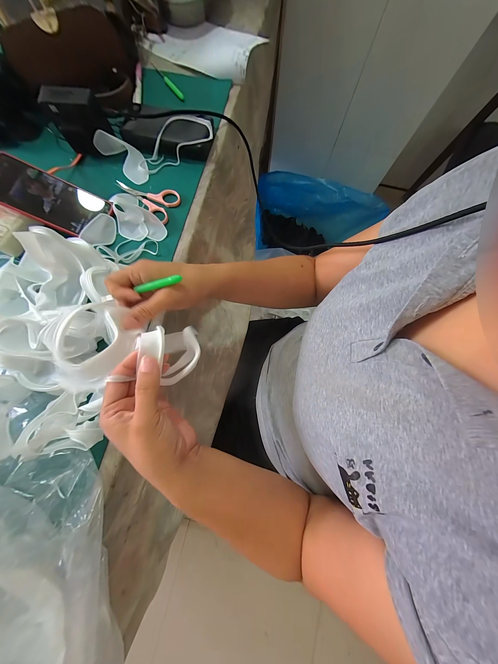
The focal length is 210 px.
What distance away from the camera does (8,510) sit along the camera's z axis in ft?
0.77

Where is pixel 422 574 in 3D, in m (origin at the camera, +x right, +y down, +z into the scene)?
(0.104, 0.146, 0.127)

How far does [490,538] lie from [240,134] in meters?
0.63

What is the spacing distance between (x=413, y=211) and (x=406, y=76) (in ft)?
3.23

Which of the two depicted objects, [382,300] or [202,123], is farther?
[202,123]

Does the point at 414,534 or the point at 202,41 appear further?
the point at 202,41

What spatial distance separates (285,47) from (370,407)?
103.1 cm

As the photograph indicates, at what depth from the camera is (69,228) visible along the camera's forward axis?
33.8cm

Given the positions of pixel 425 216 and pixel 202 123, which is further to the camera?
pixel 202 123

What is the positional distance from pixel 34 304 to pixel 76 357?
3.91 inches

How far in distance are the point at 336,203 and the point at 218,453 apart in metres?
1.05

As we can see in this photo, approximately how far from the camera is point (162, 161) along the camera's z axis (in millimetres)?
383

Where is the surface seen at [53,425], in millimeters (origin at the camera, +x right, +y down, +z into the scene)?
(-254, 122, 275)

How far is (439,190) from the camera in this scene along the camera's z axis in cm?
20.1

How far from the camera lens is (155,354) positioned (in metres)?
0.21

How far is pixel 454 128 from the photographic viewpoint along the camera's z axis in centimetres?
97.8

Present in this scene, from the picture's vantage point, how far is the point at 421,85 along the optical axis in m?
0.76

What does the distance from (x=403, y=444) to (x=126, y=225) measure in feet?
1.51

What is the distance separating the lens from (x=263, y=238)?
1.20 m

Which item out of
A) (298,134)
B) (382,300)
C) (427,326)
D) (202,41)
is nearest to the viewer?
(427,326)

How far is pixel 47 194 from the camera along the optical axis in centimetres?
33.4

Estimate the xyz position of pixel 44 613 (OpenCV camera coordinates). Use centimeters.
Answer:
(-20.0, 27.6, 20.7)

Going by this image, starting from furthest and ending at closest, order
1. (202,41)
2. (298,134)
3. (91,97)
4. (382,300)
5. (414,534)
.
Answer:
(298,134) → (202,41) → (91,97) → (382,300) → (414,534)
